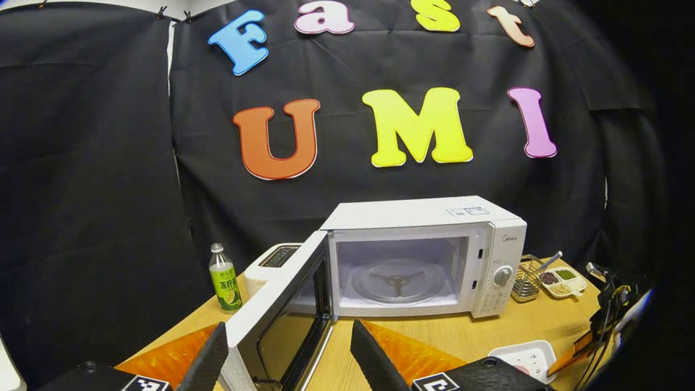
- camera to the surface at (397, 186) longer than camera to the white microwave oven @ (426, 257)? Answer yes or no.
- Yes.
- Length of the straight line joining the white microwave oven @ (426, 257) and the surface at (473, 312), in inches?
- Approximately 9.1 inches.
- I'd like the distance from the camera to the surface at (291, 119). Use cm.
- Approximately 80.1 centimeters.
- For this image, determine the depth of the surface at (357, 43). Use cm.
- Approximately 76.8 centimeters.
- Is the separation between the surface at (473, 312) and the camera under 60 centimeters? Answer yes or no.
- Yes.
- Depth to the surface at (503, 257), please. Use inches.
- Approximately 16.2 inches.
